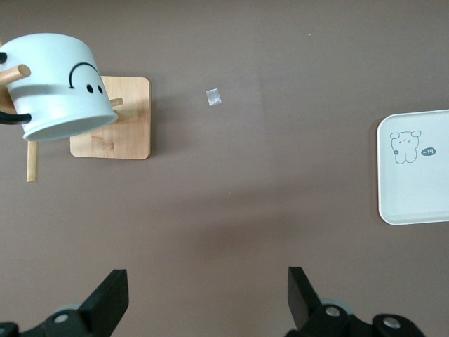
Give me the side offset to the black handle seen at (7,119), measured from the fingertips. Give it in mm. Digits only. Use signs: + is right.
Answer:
-176
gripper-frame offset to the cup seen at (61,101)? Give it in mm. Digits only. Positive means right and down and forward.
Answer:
[-140, -118, 91]
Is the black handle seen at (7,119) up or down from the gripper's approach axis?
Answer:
up
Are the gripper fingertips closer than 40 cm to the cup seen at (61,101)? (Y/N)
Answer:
Y
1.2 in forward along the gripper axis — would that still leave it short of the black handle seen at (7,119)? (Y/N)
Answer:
Y
